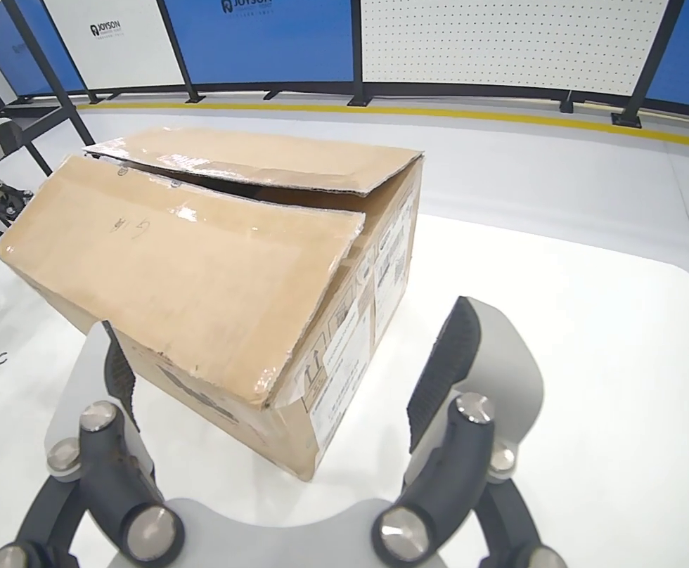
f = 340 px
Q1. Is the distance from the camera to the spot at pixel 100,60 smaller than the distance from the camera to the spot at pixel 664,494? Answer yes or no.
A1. no

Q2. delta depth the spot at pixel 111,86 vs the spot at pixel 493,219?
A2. 1.40 metres

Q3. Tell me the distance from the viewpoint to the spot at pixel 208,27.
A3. 2.21 metres

